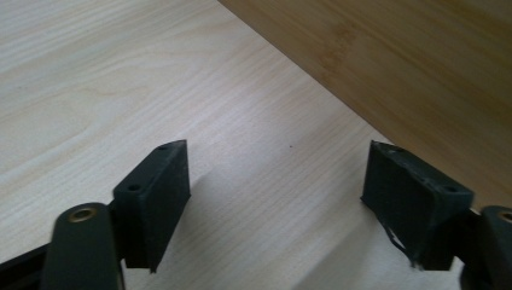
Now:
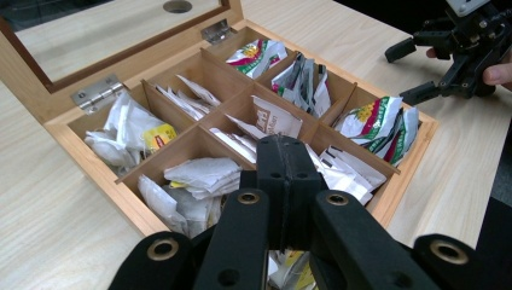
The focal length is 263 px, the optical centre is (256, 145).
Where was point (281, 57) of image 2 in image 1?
out of view
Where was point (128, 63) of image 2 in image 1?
out of view
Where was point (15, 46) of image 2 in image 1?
out of view
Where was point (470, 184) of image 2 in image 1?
out of view
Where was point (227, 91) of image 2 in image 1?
out of view
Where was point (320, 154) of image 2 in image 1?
out of view
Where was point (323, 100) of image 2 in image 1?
out of view
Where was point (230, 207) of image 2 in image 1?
on the gripper
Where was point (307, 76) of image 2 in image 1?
out of view
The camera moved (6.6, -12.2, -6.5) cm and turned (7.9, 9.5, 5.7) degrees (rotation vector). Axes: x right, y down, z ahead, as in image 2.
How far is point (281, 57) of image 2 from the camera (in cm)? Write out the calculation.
Same point in image 1: out of view, so can't triangulate
Depth by eye ≈ 28.1 cm
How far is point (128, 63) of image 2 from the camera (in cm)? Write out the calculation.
Same point in image 1: out of view, so can't triangulate
Depth by eye ≈ 22.6 cm
